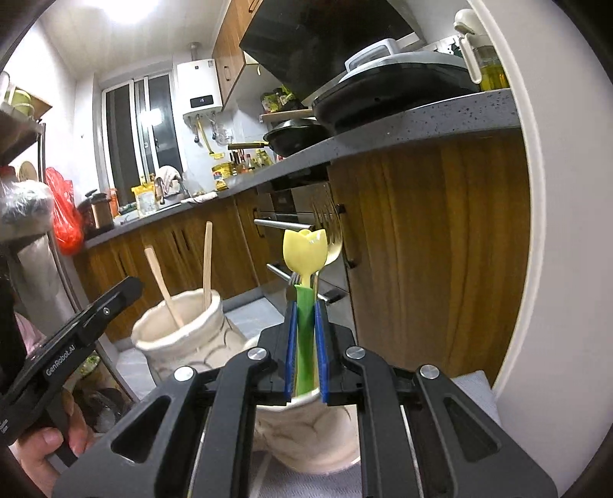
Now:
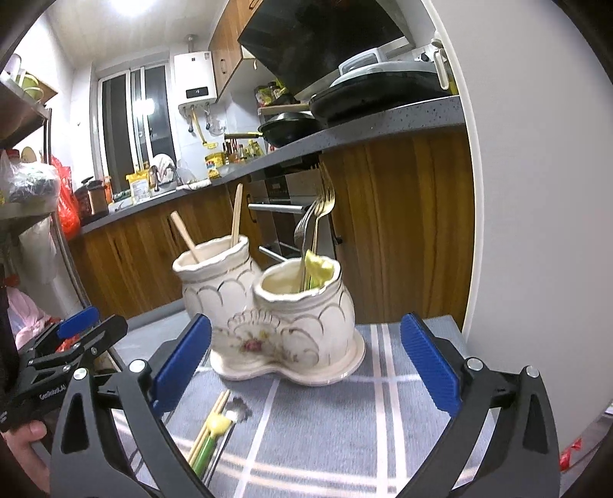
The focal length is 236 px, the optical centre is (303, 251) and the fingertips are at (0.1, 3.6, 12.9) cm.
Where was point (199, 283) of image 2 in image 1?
[159, 362]
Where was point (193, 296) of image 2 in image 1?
[155, 374]
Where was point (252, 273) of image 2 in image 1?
[227, 349]
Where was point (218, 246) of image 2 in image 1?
[192, 300]
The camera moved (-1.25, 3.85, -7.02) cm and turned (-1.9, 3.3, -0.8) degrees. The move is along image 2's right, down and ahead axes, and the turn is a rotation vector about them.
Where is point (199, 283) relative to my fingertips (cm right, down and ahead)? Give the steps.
Same point in image 1: (159, 362)
Lens distortion: too large to triangulate
Depth ≈ 19.4 cm
Right of the camera ≈ -9.3 cm
Down from the camera ≈ 2.9 cm
Offset = (right, down, depth) - fingertips = (-9.3, 2.9, 19.4) - (0.1, 3.6, 12.9) = (-9.4, -0.7, 6.5) cm
Between the fingers? no
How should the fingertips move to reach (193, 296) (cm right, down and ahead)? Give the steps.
Same point in image 1: (155, 374)
Lens distortion: too large to triangulate
Depth ≈ 19.9 cm
Right of the camera ≈ -10.2 cm
Down from the camera ≈ 4.2 cm
Offset = (right, down, depth) - fingertips = (-10.2, 4.2, 19.9) - (0.1, 3.6, 12.9) = (-10.3, 0.6, 7.0) cm
Between the fingers? no
